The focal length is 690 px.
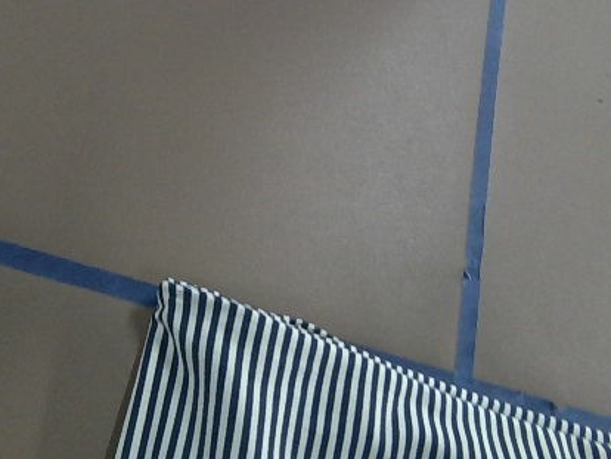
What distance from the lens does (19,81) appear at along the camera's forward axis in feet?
0.993

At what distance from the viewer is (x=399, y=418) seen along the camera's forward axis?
0.301 metres

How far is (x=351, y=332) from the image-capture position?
317mm

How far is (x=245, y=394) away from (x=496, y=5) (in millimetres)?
275

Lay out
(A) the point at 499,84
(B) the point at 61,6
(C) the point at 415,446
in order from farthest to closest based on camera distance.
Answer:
(A) the point at 499,84, (B) the point at 61,6, (C) the point at 415,446

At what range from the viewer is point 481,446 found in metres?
0.310

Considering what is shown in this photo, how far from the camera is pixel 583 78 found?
41.6cm

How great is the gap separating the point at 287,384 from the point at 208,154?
11.2 centimetres

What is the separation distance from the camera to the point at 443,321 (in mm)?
334

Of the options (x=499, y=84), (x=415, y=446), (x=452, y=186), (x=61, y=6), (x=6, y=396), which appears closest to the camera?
(x=6, y=396)

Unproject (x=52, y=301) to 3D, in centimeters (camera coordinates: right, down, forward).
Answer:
(-10.4, 3.0, 27.9)

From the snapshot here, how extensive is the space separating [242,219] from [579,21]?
10.18 inches

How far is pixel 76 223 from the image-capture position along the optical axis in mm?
292

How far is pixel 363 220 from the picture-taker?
0.337m

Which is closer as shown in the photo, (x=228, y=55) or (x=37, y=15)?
(x=37, y=15)

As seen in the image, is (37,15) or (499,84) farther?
(499,84)

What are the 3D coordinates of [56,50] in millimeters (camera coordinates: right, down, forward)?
(-115, -83, 313)

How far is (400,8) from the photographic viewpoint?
387mm

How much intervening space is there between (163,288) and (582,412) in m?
0.213

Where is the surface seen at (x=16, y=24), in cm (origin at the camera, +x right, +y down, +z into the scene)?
(-13.3, -9.5, 31.1)

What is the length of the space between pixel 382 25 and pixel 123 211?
17.9 centimetres

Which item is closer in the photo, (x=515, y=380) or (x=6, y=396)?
(x=6, y=396)

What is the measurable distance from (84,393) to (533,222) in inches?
9.52
